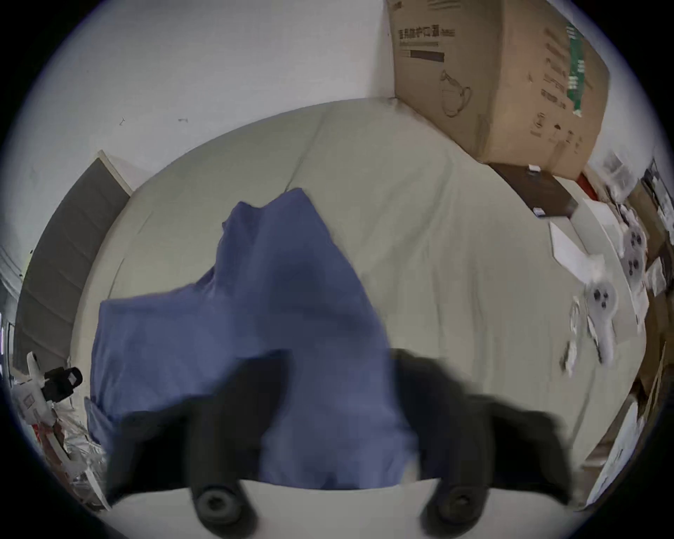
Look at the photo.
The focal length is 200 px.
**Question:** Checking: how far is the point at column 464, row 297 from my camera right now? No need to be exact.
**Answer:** Depth: 7 inches.

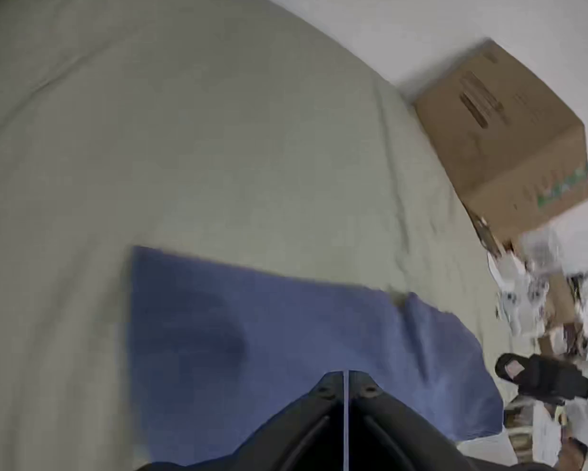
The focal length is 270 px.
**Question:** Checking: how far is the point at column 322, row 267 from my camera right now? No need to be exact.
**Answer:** Depth: 10 inches.

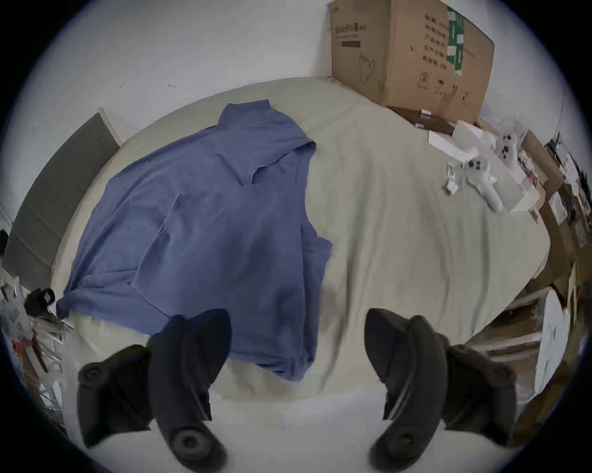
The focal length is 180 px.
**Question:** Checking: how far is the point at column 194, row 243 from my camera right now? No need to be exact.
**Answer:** Depth: 8 inches.

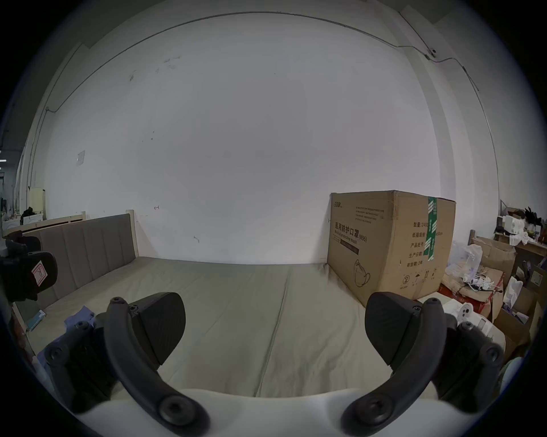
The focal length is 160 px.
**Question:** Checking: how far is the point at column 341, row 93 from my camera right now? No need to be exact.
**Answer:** Depth: 37 inches.

